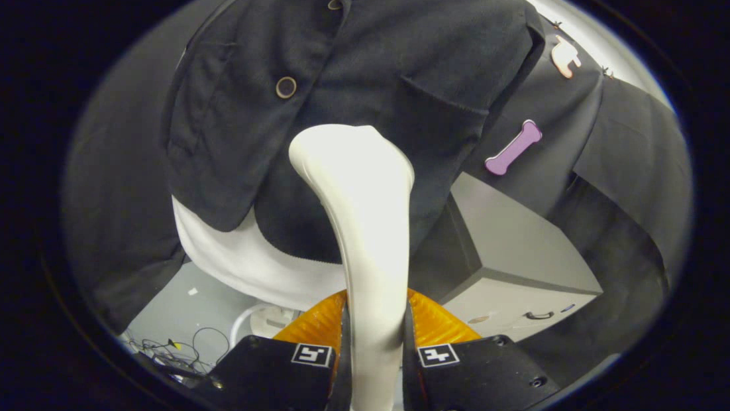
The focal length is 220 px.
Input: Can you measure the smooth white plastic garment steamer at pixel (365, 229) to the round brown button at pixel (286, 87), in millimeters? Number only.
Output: 156
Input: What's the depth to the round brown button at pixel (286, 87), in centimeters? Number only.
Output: 15
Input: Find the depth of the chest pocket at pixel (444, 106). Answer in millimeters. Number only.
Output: 159
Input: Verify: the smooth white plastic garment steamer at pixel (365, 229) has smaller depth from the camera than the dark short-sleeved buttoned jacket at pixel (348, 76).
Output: yes
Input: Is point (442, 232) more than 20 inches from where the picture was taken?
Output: no
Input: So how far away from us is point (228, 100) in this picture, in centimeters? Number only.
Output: 16
